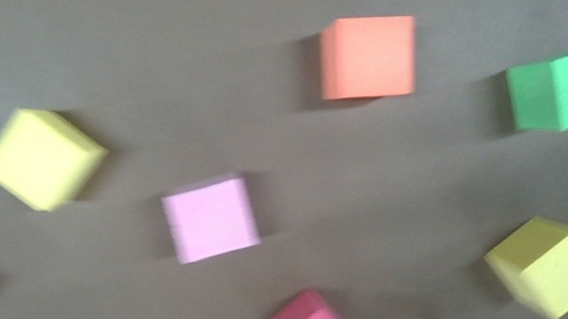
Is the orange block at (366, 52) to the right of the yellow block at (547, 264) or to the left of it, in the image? left
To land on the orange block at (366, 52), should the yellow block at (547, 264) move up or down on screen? up
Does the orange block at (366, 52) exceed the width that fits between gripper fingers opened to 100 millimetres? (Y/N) N
